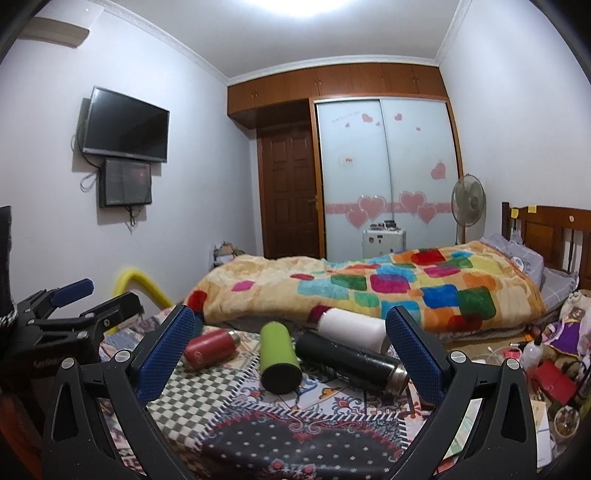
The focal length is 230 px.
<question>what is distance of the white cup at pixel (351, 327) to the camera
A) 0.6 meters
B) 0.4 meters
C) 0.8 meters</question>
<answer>B</answer>
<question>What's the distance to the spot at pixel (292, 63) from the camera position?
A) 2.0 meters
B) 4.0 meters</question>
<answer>A</answer>
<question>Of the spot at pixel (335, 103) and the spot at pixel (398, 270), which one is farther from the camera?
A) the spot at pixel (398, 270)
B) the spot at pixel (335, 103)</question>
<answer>B</answer>
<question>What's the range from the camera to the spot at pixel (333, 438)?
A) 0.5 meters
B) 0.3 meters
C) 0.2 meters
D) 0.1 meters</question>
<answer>C</answer>
